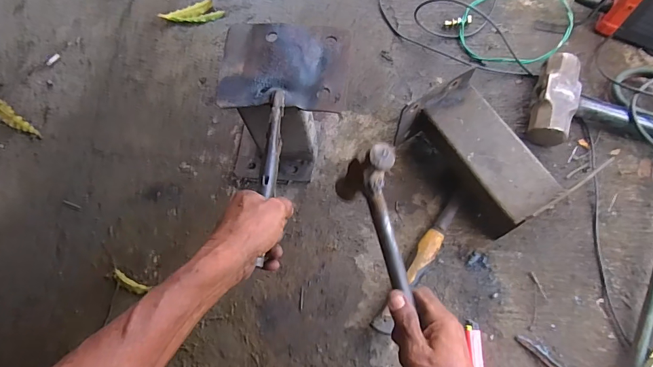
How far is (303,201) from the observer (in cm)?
67.2

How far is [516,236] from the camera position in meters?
0.613

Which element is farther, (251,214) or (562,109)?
(562,109)

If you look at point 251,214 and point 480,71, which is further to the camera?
point 480,71

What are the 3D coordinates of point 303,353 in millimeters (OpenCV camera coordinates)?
(-34, 259, 583)

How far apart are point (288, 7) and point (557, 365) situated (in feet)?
2.627

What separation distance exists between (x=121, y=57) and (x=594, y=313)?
0.974m

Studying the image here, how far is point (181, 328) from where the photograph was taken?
328 mm

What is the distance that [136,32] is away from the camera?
830mm

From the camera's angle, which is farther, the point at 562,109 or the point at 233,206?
the point at 562,109

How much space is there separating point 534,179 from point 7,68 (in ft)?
3.345

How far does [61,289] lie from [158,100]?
376mm

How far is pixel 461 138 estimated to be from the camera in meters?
0.579

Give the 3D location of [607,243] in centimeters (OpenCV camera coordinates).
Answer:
(44.2, 9.5, 59.3)

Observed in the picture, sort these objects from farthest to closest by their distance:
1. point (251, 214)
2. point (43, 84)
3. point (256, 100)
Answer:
point (43, 84), point (256, 100), point (251, 214)

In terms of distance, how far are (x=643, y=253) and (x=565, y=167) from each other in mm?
173

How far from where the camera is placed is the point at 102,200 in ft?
2.315

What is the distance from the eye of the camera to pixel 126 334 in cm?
29.4

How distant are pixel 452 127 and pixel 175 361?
0.557 metres

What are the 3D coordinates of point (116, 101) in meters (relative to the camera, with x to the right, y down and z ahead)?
(-0.415, -0.162, 0.778)

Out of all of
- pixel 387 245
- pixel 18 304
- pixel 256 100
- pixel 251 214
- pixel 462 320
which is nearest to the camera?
pixel 251 214

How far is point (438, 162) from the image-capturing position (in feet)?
2.156

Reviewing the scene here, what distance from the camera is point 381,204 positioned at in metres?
0.426
